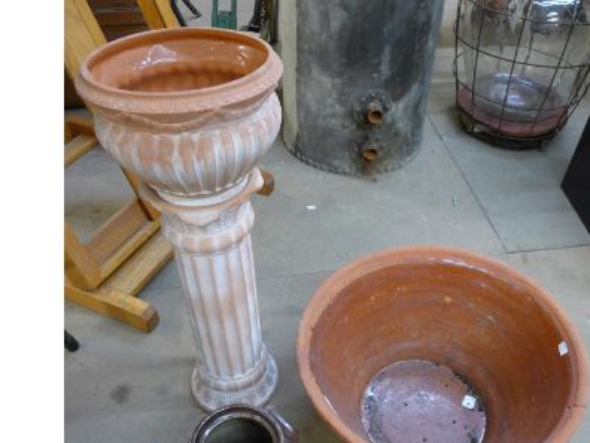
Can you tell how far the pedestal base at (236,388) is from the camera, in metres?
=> 1.688 metres
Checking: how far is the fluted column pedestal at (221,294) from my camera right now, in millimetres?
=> 1476 millimetres
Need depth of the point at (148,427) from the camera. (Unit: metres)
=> 1.695 metres
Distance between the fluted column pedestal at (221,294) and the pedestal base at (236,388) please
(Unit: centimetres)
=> 30.4 centimetres
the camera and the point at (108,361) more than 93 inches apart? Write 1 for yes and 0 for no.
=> 0
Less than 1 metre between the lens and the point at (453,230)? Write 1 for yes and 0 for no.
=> 0
